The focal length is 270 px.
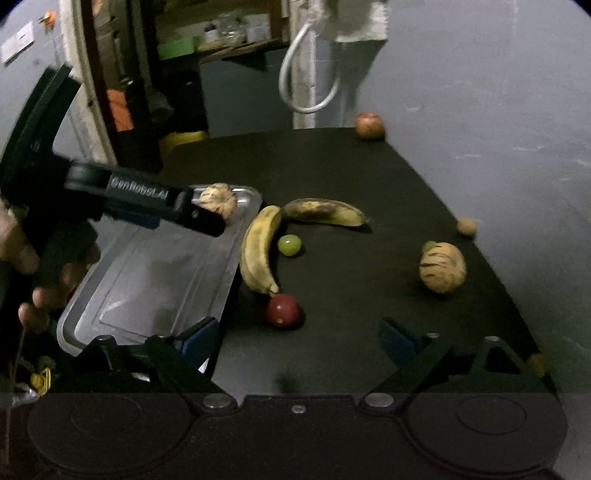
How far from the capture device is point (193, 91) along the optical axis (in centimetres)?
142.0

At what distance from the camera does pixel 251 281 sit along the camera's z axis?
27.1cm

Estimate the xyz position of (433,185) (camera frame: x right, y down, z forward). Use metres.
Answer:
(0.226, -0.118, 0.424)

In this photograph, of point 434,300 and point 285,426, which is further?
point 434,300

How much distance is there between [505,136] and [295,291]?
1.028ft

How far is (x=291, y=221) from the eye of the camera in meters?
0.367

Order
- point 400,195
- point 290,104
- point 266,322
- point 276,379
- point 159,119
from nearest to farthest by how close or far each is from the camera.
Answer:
point 276,379 → point 266,322 → point 400,195 → point 290,104 → point 159,119

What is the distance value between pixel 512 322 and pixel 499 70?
0.304 m

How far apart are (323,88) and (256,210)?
61.1 cm

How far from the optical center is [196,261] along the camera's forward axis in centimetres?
31.9

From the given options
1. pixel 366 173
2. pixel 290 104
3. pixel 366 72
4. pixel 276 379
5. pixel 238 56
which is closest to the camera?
pixel 276 379

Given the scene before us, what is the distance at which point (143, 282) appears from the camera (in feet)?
0.977

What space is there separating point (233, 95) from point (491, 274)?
1.170 meters

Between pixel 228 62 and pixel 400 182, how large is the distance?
95.9 cm

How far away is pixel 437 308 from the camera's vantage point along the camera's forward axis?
268 mm

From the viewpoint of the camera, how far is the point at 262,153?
0.508 metres

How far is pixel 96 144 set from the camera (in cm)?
70.8

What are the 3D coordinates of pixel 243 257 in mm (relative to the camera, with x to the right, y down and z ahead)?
(-59, 3, 282)

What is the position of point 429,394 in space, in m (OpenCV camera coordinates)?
(0.030, 0.033, 0.054)

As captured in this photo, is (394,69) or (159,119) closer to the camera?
(394,69)

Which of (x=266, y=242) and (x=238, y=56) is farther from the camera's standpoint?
(x=238, y=56)

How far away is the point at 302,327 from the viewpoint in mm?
260

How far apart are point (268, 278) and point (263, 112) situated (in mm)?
1104
